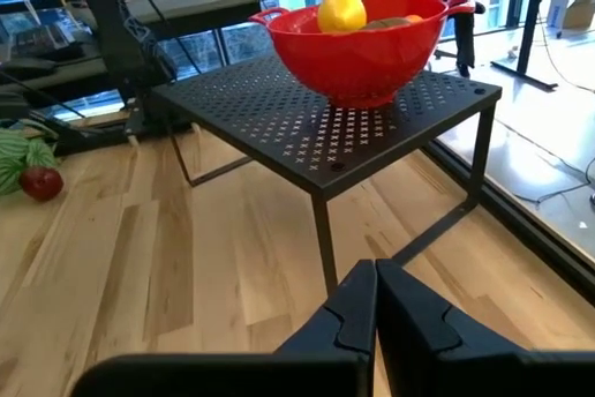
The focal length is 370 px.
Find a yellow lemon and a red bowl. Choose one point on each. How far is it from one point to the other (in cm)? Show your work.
Yellow lemon: at (332, 16), depth ~ 31.1 cm
Red bowl: at (355, 65), depth ~ 27.3 cm
Gap across the image ~ 5.8 cm
Depth gap = 31.1 - 27.3 = 3.8 cm
Total distance = sqrt(gap across the image**2 + depth gap**2) = sqrt(5.8**2 + 3.8**2) = 6.9 cm
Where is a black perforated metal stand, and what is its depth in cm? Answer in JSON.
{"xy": [325, 144], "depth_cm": 28.3}
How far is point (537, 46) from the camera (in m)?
3.427
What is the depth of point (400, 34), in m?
0.260
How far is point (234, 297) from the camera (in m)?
0.349
